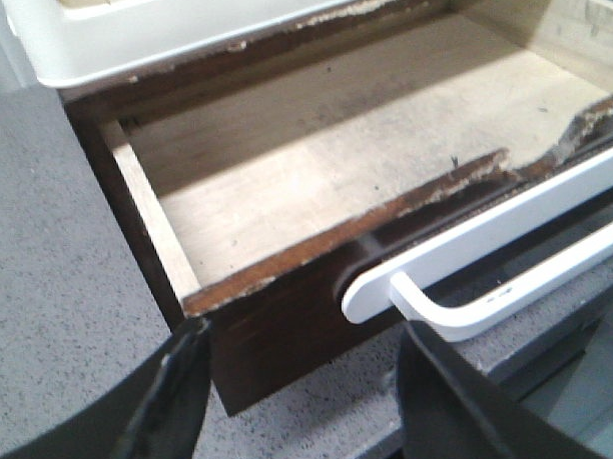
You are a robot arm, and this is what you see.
<question>Of the spot at (x=508, y=199) and the drawer at (x=314, y=173), which is a longer way from the camera?</question>
<answer>The drawer at (x=314, y=173).</answer>
<question>Which of the two, the spot at (x=76, y=343) or the spot at (x=158, y=373), is further from the camera?</question>
<answer>The spot at (x=76, y=343).</answer>
<question>Distance from camera to the spot at (x=361, y=108): does it exceed 200 millimeters? Yes or no?</question>
<answer>Yes.</answer>
<question>Need depth of the spot at (x=13, y=61) from the camera. No need to be exact.</question>
<answer>About 633 millimeters.</answer>
<question>what is distance of the spot at (x=99, y=429) to the camera
No need to be exact.</question>
<answer>About 70 millimeters.</answer>
<question>i need the depth for the spot at (x=321, y=22)
No need to be exact.</question>
<answer>About 249 millimeters.</answer>
<question>distance from the spot at (x=361, y=108) to the drawer at (x=314, y=173)? No need to be exact.</question>
<answer>About 74 millimeters.</answer>
